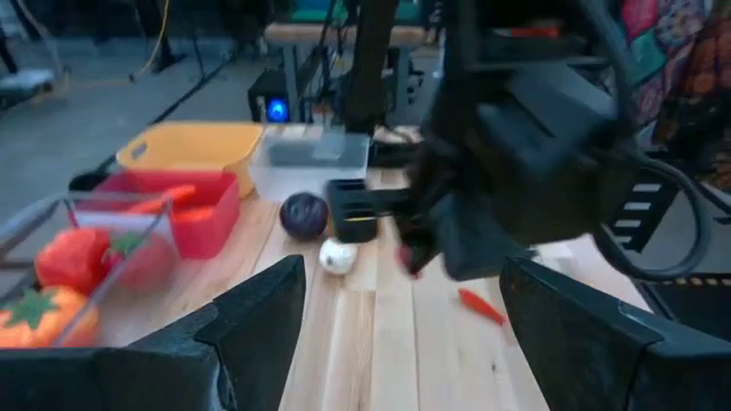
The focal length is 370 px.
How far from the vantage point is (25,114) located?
10.074 feet

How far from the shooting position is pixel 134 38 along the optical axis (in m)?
4.155

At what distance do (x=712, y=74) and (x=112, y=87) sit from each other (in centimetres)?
471.6

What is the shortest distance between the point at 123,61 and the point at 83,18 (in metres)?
0.622

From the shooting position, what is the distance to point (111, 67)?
3909 millimetres

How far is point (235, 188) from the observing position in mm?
539

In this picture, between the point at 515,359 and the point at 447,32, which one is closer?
the point at 447,32

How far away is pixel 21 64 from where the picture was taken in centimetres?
372.2

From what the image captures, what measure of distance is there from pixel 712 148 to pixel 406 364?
66.0 centimetres

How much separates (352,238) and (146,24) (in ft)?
15.930

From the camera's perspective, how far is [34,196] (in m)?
2.088

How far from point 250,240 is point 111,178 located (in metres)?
0.222

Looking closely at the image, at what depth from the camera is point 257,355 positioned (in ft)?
0.240

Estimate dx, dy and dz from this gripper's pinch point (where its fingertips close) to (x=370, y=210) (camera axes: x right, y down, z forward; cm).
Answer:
(-0.9, -1.8, 16.9)

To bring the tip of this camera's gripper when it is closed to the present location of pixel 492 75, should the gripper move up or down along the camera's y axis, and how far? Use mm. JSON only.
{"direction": "up", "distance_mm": 87}

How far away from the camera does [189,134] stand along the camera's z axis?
0.662 metres

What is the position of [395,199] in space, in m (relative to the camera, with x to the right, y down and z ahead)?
(0.021, -0.008, 0.291)

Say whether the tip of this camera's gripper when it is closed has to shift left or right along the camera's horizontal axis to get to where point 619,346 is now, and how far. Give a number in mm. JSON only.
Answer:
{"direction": "right", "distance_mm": 32}

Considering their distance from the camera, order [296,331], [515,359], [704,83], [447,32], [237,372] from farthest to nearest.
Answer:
[704,83], [515,359], [447,32], [296,331], [237,372]

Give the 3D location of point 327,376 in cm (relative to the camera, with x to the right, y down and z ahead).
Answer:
(-4.1, 16.2, 35.8)

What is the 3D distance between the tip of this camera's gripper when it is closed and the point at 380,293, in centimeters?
34.4

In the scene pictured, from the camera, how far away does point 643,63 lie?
2.537 meters

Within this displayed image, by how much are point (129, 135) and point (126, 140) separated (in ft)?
0.351

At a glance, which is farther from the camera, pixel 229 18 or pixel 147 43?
pixel 147 43

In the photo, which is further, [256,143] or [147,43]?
[147,43]

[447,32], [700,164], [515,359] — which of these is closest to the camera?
[447,32]

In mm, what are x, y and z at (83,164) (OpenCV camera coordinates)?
(-1849, -288, 2375)
